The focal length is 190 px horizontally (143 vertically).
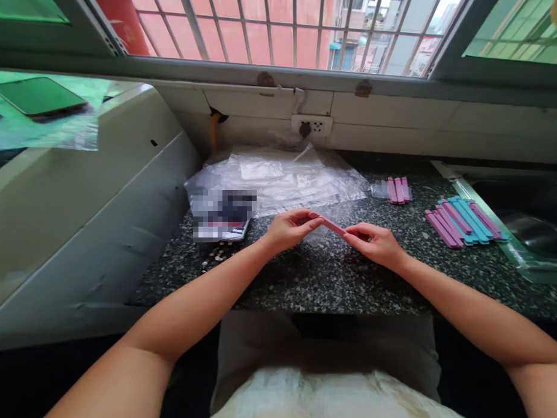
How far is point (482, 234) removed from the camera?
1.044ft

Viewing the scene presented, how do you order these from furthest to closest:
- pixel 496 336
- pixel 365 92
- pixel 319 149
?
pixel 319 149
pixel 365 92
pixel 496 336

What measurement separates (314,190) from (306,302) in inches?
12.22

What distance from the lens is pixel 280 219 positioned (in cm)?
30.0

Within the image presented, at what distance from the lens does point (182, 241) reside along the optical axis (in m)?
0.396

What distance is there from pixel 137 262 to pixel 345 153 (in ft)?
2.108

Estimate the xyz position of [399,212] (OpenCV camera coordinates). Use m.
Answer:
(0.285, 0.011, 0.402)

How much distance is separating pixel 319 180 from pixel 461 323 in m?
0.432

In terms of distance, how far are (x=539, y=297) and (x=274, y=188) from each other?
0.570 metres

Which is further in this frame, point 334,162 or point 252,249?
point 334,162

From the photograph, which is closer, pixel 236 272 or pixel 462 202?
pixel 236 272

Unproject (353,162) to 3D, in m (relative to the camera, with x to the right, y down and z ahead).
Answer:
(0.233, -0.192, 0.558)

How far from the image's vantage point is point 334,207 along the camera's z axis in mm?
424

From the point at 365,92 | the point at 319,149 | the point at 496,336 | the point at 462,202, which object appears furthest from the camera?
the point at 319,149

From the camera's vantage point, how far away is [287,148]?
1.986 ft

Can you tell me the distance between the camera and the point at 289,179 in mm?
484

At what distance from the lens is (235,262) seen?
0.279m

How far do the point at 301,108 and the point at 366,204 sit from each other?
0.389 m

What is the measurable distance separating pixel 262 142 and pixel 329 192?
320mm

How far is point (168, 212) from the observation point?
1.580 feet

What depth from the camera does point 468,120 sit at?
0.451 m

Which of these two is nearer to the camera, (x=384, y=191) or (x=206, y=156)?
(x=384, y=191)

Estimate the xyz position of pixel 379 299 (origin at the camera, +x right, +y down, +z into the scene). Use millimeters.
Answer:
(161, 191, 275)
